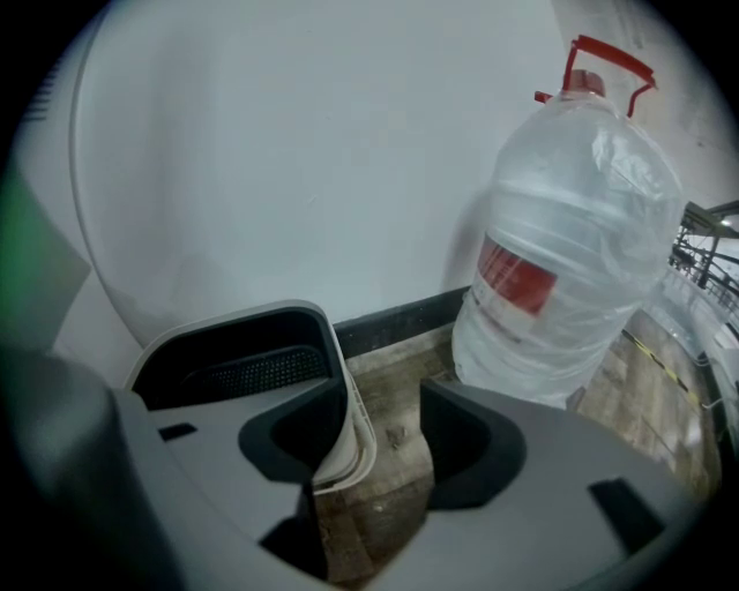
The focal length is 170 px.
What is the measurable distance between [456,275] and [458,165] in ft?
0.72

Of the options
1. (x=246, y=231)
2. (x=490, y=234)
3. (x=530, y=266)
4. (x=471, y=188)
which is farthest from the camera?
(x=471, y=188)

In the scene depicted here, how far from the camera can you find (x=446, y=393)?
76 millimetres

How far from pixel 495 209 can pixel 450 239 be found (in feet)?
0.37

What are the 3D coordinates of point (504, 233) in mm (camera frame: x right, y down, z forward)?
(163, -77, 180)

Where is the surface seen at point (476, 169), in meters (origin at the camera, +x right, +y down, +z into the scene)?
(0.183, -0.225, 0.242)

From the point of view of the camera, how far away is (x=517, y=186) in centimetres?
14.7

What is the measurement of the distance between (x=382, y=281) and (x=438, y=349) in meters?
0.22

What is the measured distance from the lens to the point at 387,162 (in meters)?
0.20

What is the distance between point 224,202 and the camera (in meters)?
0.15

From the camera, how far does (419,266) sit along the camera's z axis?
0.31 meters

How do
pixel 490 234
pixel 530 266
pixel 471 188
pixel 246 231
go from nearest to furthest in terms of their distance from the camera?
pixel 530 266, pixel 246 231, pixel 490 234, pixel 471 188

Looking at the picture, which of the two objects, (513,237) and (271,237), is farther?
(271,237)

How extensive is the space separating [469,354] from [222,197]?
0.41 meters

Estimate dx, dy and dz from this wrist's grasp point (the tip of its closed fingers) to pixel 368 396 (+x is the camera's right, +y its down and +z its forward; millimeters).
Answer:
(-2, 148, 209)

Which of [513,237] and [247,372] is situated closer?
[513,237]

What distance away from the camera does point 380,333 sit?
1.168 feet

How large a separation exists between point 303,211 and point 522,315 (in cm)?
30.0

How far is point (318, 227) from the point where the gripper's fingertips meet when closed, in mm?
191

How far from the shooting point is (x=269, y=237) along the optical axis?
197 mm

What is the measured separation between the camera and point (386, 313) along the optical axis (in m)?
0.34

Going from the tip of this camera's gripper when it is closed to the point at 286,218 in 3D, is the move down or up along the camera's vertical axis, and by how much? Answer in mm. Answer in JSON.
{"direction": "up", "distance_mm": 149}

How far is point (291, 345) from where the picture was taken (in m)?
0.24

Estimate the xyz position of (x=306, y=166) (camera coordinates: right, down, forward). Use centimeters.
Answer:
(-7.9, -15.3, 17.1)

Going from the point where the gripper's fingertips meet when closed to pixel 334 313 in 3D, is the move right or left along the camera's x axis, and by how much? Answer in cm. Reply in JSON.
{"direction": "left", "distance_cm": 6.2}
